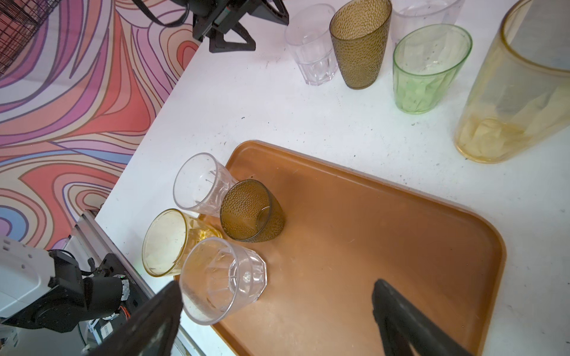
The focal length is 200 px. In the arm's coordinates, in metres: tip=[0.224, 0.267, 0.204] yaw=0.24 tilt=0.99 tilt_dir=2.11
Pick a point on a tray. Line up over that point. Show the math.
Tray: pixel (365, 230)
Going straight down, the gripper lands at: (332, 285)
Offset right in the picture ≈ 0.049 m
Offset up in the picture ≈ 0.058 m
Picture right, in the arm's axes = (cos(yaw), sin(yaw)) = (cos(0.24), sin(0.24)) = (0.971, 0.238)
Picture up, in the arm's axes = (-sin(yaw), cos(yaw)) = (-0.238, 0.971)
Move = offset right × picture right + offset up × picture up = 0.049 × (0.971, 0.238) + 0.058 × (-0.238, 0.971) = (0.034, 0.068) m
Target = tip + move = (0.224, 0.267) + (0.034, 0.068) = (0.258, 0.335) m
Length of the move = √(0.034² + 0.068²) = 0.076 m
Lined up to begin with (within 0.02 m)? 0.076 ≥ 0.02, so no
